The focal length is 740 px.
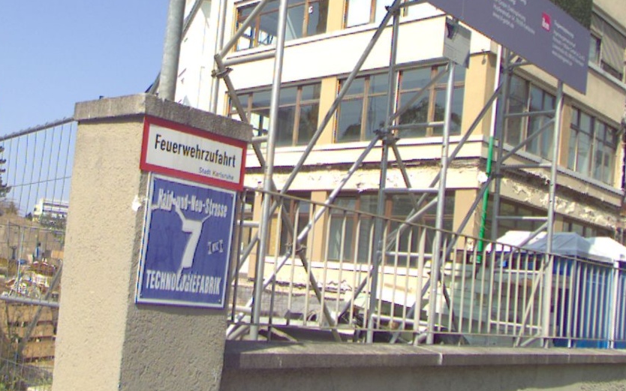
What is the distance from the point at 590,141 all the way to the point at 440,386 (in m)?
29.1

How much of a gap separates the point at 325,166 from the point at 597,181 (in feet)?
35.7

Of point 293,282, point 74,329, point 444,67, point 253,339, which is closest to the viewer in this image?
point 293,282

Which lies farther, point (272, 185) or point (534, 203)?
point (534, 203)

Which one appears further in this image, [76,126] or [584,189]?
[584,189]

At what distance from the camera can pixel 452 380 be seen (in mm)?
4939

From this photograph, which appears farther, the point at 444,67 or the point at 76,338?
the point at 76,338

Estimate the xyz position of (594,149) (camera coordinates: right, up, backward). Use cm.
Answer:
(1070, 167, -3197)

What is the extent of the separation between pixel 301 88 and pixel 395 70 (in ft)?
78.2

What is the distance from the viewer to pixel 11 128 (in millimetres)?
3935

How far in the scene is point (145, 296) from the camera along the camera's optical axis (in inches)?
110

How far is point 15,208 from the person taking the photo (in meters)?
56.4

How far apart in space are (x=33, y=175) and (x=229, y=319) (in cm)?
127

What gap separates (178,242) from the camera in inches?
116

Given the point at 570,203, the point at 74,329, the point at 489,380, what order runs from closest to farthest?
the point at 489,380
the point at 74,329
the point at 570,203

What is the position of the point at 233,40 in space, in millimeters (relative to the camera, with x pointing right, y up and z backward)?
(-527, 955, -4802)

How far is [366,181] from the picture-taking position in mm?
27159

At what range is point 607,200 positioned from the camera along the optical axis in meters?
32.9

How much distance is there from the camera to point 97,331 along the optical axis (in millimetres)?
13662

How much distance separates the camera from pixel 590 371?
6639 millimetres

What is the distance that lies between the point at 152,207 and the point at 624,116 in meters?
34.2

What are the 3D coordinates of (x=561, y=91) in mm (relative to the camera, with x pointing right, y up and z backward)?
(2271, 940, -7684)

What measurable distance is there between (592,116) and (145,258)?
104ft
